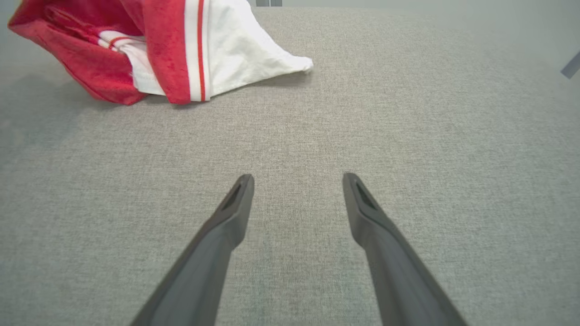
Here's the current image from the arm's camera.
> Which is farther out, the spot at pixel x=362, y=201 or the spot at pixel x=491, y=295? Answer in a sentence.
Comparing the spot at pixel x=491, y=295 and the spot at pixel x=362, y=201, the more distant object is the spot at pixel x=491, y=295.
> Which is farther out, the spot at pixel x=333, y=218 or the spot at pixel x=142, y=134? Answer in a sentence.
Comparing the spot at pixel x=142, y=134 and the spot at pixel x=333, y=218, the more distant object is the spot at pixel x=142, y=134.
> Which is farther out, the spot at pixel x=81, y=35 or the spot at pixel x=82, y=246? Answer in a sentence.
Comparing the spot at pixel x=82, y=246 and the spot at pixel x=81, y=35, the more distant object is the spot at pixel x=81, y=35.
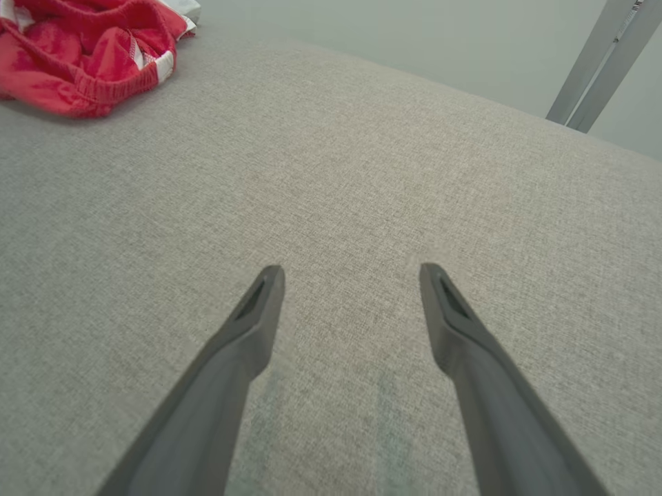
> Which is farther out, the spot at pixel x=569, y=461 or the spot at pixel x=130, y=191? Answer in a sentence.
Comparing the spot at pixel x=130, y=191 and the spot at pixel x=569, y=461, the more distant object is the spot at pixel x=130, y=191.
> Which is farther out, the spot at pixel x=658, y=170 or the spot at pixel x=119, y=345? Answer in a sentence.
Comparing the spot at pixel x=119, y=345 and the spot at pixel x=658, y=170, the more distant object is the spot at pixel x=658, y=170.
